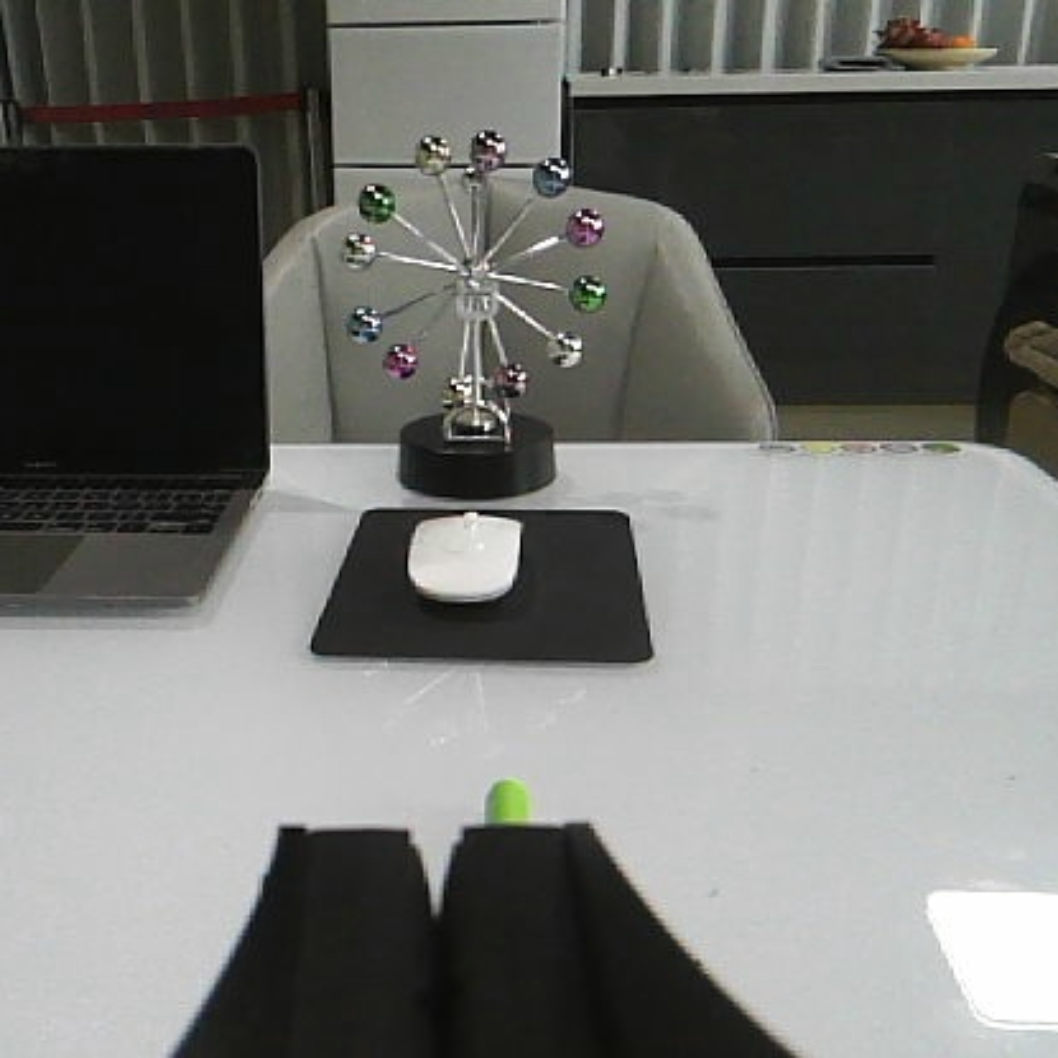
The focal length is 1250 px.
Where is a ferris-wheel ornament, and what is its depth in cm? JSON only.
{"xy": [472, 307], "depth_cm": 79.2}
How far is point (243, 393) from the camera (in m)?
0.82
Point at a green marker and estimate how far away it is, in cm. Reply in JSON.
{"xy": [503, 801], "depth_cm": 45.2}
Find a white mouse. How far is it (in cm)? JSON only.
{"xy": [467, 554], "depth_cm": 65.2}
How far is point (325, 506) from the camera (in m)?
0.80
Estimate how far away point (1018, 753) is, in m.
0.51
